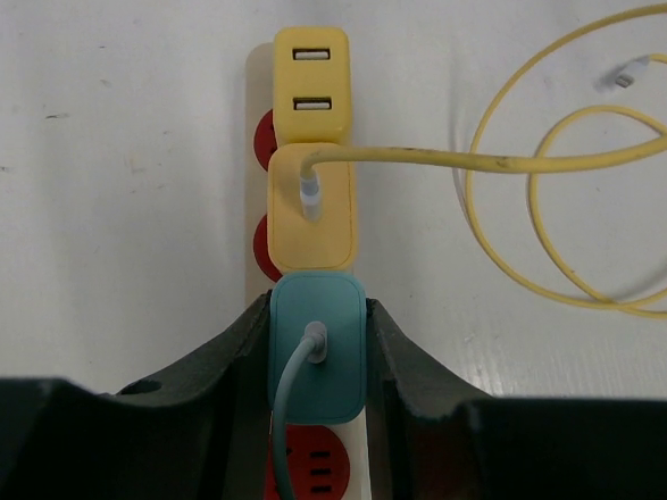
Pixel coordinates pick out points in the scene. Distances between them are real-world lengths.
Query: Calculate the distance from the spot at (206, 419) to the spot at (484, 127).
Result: roughly 20.9 cm
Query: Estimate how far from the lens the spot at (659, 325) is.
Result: roughly 21.2 cm
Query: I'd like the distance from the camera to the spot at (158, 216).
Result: roughly 21.7 cm
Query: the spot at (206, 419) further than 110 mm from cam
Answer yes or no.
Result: no
